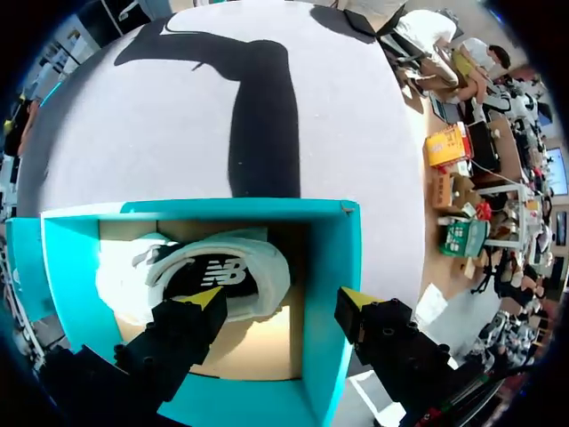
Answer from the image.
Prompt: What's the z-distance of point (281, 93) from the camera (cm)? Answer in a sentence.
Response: The distance between the lens and point (281, 93) is 25.5 cm.

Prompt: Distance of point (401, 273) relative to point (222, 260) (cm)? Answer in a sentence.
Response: The direct distance between point (222, 260) and point (401, 273) works out to 28.9 cm.

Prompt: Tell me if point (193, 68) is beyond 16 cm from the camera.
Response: Yep.

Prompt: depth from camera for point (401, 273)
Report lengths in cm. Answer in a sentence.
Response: From the lens, point (401, 273) is about 27.3 cm away.

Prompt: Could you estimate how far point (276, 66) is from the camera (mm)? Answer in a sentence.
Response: The z-distance from the camera to point (276, 66) is 255 mm.

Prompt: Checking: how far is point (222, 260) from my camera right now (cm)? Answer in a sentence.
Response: The distance between the lens and point (222, 260) is 19.7 cm.

